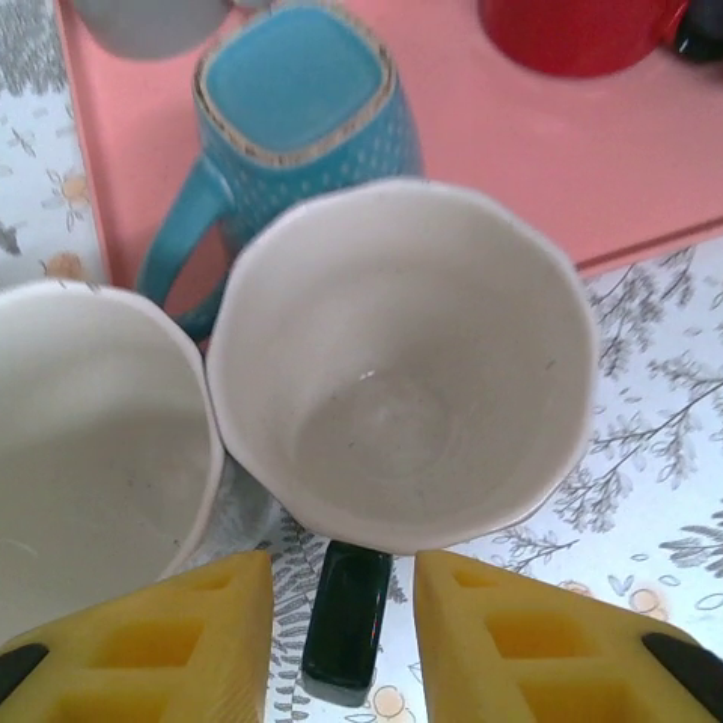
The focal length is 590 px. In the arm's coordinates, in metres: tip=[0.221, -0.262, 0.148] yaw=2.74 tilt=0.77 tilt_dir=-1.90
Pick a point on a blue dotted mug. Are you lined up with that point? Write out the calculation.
Blue dotted mug: at (305, 104)
Going straight down, the gripper lands at: (367, 562)
Offset right in the picture ≈ -0.009 m
Offset up in the picture ≈ 0.116 m
Picture right, in the arm's axes = (cos(yaw), sin(yaw)) = (cos(2.74), sin(2.74)) = (-0.920, 0.391)
Picture up, in the arm's axes = (-sin(yaw), cos(yaw)) = (-0.391, -0.920)
Move = offset right × picture right + offset up × picture up = -0.009 × (-0.920, 0.391) + 0.116 × (-0.391, -0.920) = (-0.037, -0.110) m
New position = tip + move = (0.221, -0.262) + (-0.037, -0.110) = (0.184, -0.372) m
Length of the move = √((-0.037)² + (-0.110)²) = 0.116 m
Lined up (within 0.02 m)? 0.116 ≥ 0.02, so no
